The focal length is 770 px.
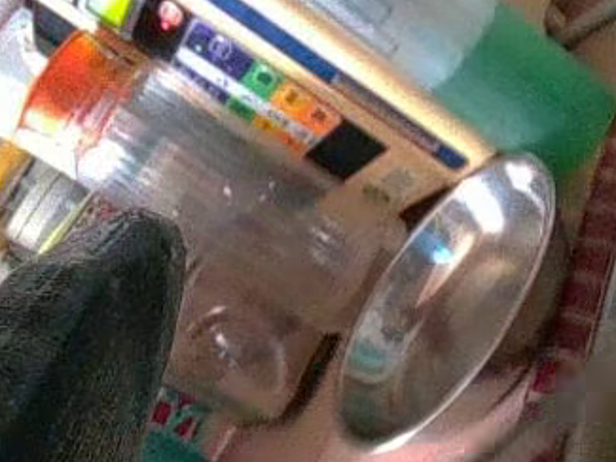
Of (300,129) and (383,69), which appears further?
(300,129)

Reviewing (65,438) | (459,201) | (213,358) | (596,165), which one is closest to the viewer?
(65,438)

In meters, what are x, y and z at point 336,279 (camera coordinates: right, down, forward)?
(0.019, 0.031, 0.493)

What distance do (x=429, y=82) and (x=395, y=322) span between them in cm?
13.1

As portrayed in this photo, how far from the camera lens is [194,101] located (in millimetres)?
458

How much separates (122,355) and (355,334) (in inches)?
13.85

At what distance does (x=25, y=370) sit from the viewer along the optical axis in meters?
0.064

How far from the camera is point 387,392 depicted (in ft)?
1.290

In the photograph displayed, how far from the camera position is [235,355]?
0.513 metres

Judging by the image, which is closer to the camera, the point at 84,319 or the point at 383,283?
the point at 84,319

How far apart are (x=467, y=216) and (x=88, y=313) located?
13.49 inches

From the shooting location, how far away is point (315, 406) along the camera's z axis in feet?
1.683

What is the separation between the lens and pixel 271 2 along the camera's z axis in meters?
0.381

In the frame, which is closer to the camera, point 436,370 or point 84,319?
point 84,319

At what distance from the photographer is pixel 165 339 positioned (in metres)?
0.095

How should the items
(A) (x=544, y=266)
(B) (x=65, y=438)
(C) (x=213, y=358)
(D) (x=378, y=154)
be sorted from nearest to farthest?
(B) (x=65, y=438) → (A) (x=544, y=266) → (D) (x=378, y=154) → (C) (x=213, y=358)

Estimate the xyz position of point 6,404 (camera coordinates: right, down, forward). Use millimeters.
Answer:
(-23, 13, 61)

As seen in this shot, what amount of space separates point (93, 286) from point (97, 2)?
42.3cm

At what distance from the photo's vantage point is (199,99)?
459mm

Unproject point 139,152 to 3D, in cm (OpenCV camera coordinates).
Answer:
(-10.0, -4.7, 46.1)

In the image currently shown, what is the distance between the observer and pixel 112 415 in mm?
76

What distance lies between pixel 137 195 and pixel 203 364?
0.393 ft
